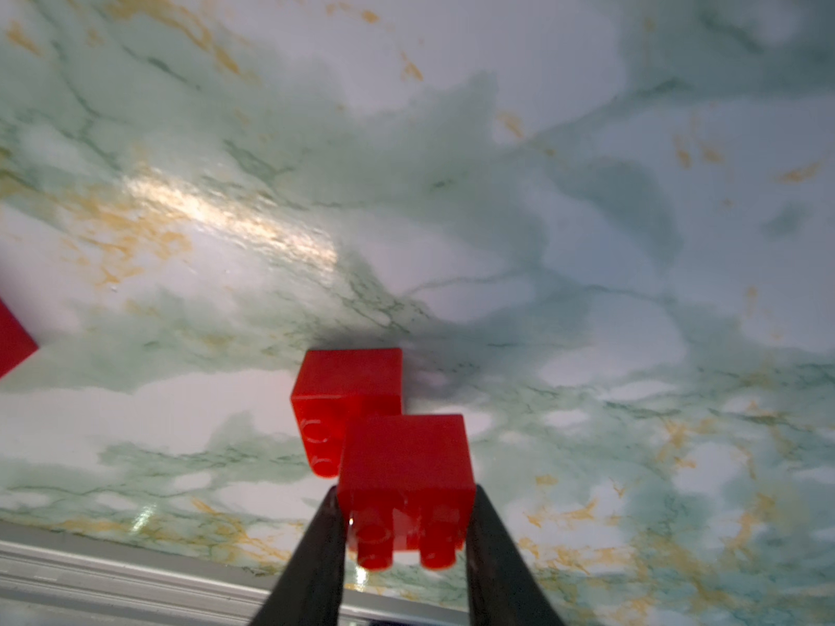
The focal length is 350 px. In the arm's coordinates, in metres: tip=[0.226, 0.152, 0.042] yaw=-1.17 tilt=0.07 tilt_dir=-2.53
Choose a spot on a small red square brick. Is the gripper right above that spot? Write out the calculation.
Small red square brick: at (405, 461)
Where the gripper would land: (396, 506)
Gap right in the image ≈ 0.002 m
Gap up in the image ≈ 0.019 m
Image right, in the arm's axes = (cos(yaw), sin(yaw)) = (cos(-1.17), sin(-1.17)) = (0.390, -0.921)
Image up, in the arm's axes = (-sin(yaw), cos(yaw)) = (0.921, 0.390)
Move = gap right × image right + gap up × image up = 0.002 × (0.390, -0.921) + 0.019 × (0.921, 0.390) = (0.018, 0.006) m
New position = tip + move = (0.226, 0.152) + (0.018, 0.006) = (0.244, 0.158) m
Length of the move = √(0.018² + 0.006²) = 0.019 m
Lined up (within 0.02 m)? 0.019 < 0.02, so yes
